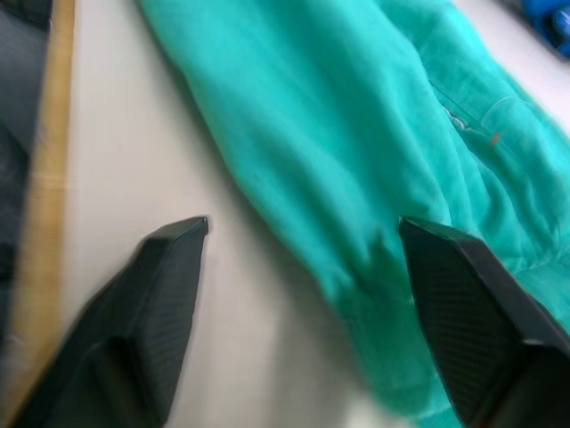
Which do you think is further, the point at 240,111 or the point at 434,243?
the point at 240,111

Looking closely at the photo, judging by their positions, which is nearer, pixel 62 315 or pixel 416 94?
pixel 62 315

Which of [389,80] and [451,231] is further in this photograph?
[389,80]

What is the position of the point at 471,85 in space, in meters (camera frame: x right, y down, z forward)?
(0.091, -0.061, 0.168)

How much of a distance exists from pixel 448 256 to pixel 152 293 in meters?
0.06

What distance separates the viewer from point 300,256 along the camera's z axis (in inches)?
3.92

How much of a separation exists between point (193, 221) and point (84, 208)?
0.03m

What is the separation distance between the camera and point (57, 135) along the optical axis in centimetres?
10.5

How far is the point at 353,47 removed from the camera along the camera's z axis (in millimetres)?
124

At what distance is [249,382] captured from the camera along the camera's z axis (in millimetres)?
91

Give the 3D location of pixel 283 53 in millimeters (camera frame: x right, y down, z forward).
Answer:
(-1, -58, 128)

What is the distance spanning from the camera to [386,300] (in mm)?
99

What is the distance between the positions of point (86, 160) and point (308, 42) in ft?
0.28

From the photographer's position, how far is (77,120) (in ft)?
0.36

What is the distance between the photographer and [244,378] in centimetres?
9.1

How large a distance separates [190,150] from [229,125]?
0.02 metres

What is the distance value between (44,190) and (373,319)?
0.10 m

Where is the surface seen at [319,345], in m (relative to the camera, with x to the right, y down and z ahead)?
(0.009, 0.037, 0.097)

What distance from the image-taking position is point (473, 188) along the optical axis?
0.14 m

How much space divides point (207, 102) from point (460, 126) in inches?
4.60

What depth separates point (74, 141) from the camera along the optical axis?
106mm
